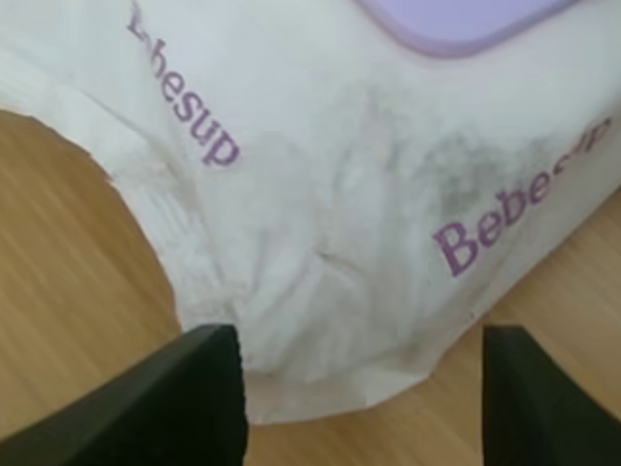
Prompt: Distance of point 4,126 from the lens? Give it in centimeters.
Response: 21.5 cm

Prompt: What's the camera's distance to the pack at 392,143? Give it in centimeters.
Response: 14.0 cm

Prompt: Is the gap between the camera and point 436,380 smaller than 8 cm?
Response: no

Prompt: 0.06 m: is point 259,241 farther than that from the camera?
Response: yes

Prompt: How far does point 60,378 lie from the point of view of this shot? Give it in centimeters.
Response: 18.6 cm

